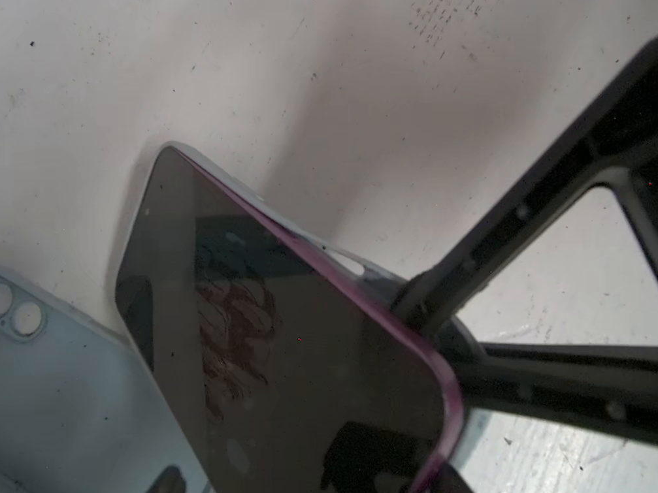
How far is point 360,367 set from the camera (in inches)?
4.00

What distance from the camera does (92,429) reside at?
193mm

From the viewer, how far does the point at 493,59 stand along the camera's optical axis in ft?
0.728

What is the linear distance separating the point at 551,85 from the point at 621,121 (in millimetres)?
166

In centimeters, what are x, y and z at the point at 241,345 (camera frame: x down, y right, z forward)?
(2.6, -2.5, 12.6)

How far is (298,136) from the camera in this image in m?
0.217

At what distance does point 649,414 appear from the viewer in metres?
0.078

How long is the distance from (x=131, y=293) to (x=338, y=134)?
0.117 metres

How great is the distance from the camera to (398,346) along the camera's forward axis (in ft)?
0.320

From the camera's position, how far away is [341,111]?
0.219 m

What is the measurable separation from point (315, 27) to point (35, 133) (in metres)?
0.155

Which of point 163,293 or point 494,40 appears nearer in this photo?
point 163,293

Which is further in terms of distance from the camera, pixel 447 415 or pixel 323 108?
pixel 323 108

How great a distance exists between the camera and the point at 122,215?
21.2 cm

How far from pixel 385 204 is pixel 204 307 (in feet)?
0.341

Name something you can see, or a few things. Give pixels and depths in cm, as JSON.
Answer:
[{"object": "phone", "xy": [276, 396], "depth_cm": 11.4}, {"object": "loose case", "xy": [32, 396], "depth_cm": 19.5}]

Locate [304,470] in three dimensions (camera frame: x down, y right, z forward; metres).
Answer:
(0.049, -0.006, 0.105)

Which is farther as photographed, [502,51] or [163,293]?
[502,51]
